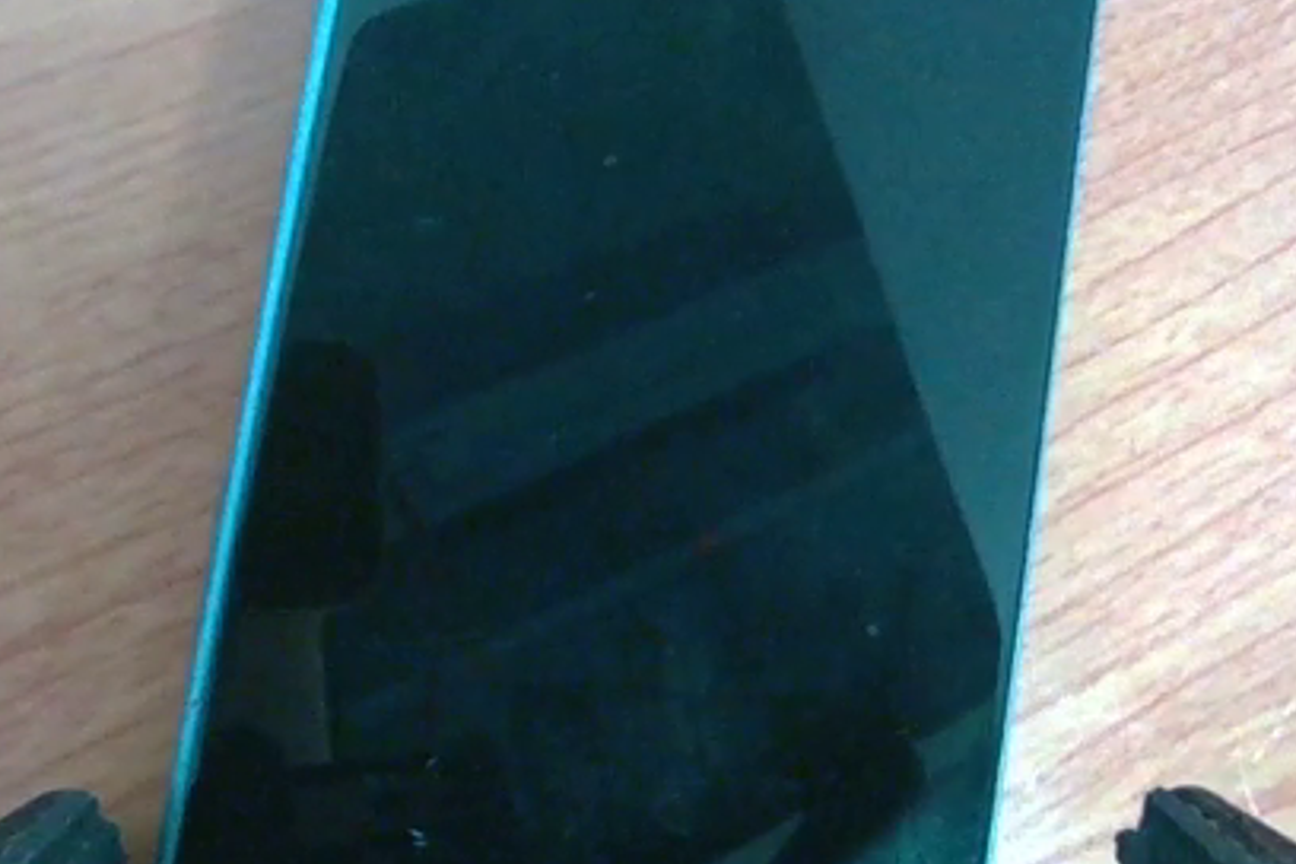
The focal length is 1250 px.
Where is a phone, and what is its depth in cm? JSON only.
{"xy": [576, 830], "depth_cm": 9.9}
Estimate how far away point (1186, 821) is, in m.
0.084
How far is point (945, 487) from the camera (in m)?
0.111
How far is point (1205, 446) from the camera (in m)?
0.130
